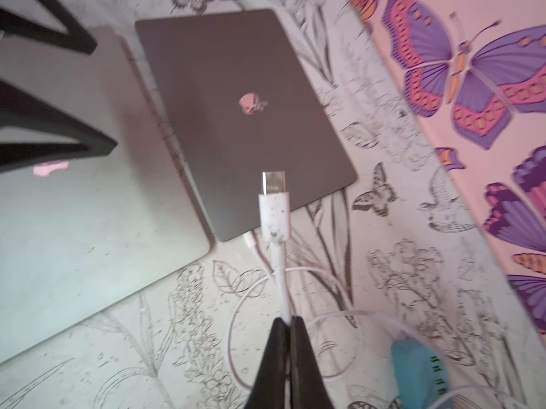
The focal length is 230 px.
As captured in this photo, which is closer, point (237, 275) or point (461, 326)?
point (237, 275)

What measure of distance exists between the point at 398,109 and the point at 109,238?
0.466 metres

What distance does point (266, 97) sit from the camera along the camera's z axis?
328 millimetres

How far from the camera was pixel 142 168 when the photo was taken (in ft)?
0.872

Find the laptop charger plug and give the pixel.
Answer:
[272, 209]

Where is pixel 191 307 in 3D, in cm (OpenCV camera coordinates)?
(-8.6, 10.2, 25.3)

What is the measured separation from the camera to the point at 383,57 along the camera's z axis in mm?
454

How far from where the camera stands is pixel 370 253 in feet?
1.038

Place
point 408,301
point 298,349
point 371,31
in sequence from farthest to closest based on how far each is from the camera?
point 371,31 → point 408,301 → point 298,349

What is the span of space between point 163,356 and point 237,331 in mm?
72

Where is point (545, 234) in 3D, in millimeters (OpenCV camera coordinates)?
(413, 42, 324)

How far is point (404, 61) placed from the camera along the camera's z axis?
42.5 centimetres

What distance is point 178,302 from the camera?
25.1cm

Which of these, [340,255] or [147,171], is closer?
[147,171]

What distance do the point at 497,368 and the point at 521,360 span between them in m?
0.054

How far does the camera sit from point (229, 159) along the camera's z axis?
11.54 inches

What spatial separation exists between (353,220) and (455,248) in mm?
184

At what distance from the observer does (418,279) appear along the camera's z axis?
12.71 inches
